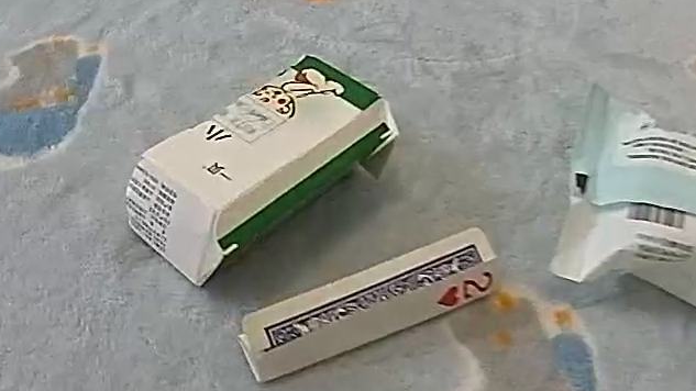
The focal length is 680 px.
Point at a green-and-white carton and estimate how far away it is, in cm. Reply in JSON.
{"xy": [206, 192], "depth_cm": 19.7}
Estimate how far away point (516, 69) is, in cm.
28.8
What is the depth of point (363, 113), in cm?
22.1
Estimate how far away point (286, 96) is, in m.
0.228
